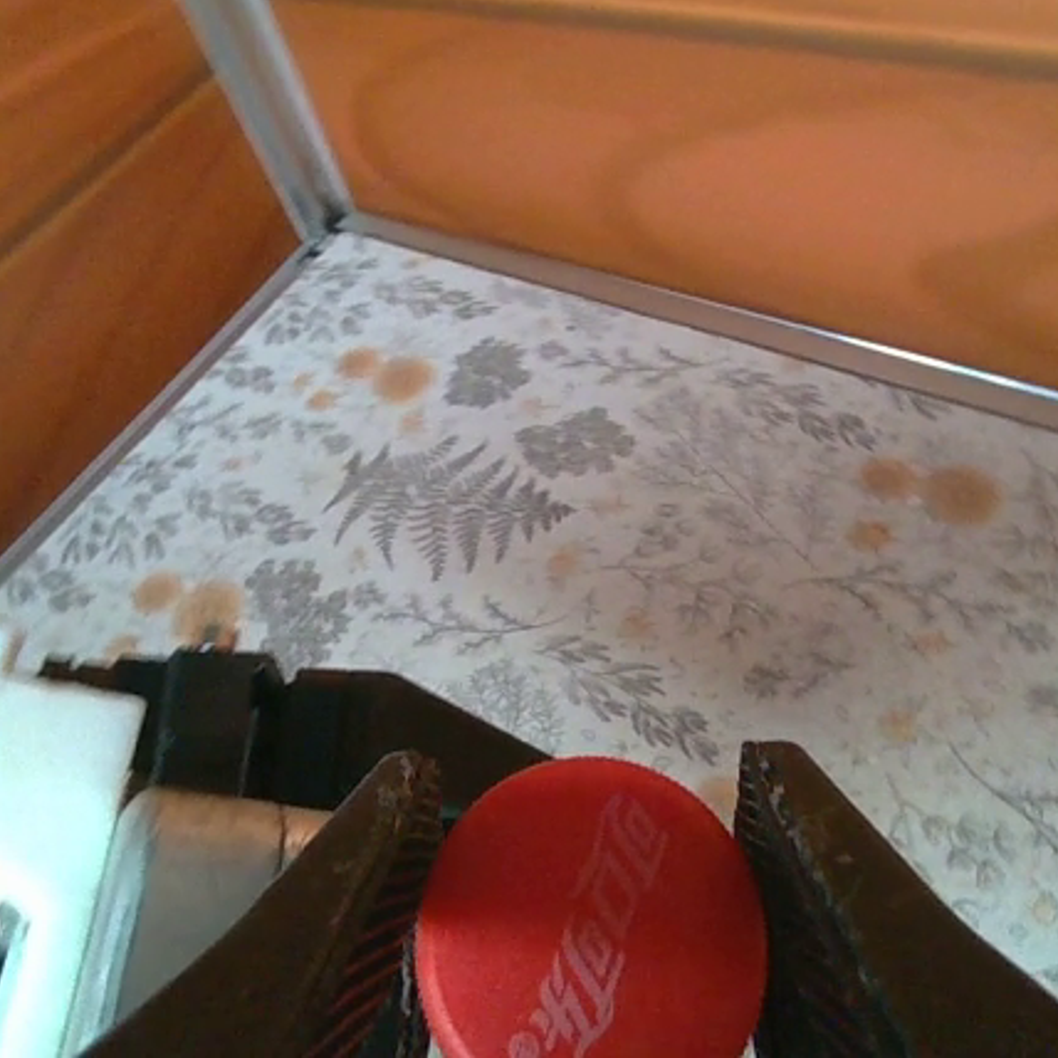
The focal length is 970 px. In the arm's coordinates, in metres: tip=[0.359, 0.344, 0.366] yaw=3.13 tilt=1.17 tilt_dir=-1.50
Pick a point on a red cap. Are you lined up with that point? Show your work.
Red cap: pixel (592, 930)
Going straight down, the gripper lands: below the image
Gap right in the image ≈ 0.003 m
Gap up in the image ≈ -0.016 m (measured parallel to the ground, though from here the point appears above the landing spot)
Image right, in the arm's axes = (cos(yaw), sin(yaw)) = (cos(3.13), sin(3.13)) = (-1.000, 0.012)
Image up, in the arm's axes = (-sin(yaw), cos(yaw)) = (-0.012, -1.000)
Move = gap right * image right + gap up * image up = 0.003 * (-1.000, 0.012) + (-0.016) * (-0.012, -1.000) = (-0.003, 0.016) m
Target = tip + move = (0.359, 0.344) + (-0.003, 0.016) = (0.356, 0.360) m
Distance to move = sqrt((-0.003)^2 + 0.016^2) = 0.016 m
Lined up (within 0.02 m)? 0.016 < 0.02, so yes
